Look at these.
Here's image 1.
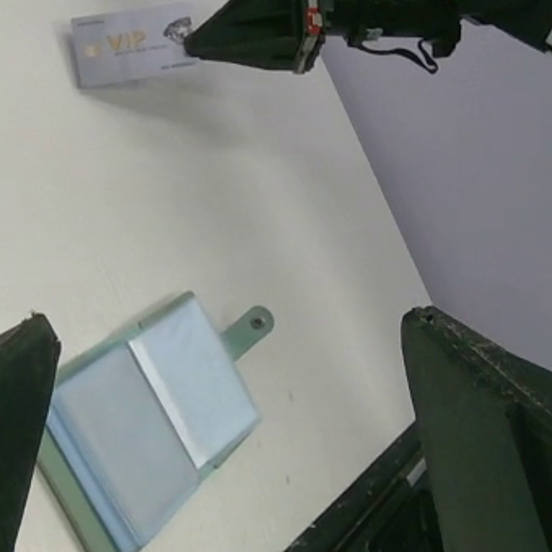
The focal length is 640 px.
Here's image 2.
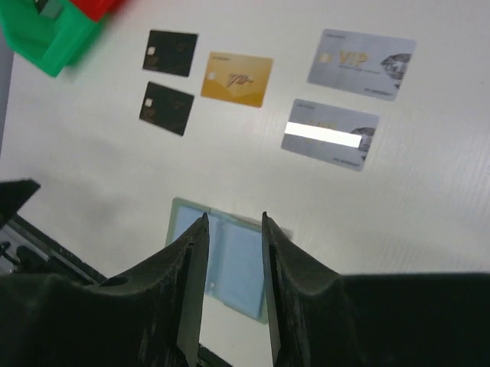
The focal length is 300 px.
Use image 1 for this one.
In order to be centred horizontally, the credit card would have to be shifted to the right.
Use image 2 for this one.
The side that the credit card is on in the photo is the right.
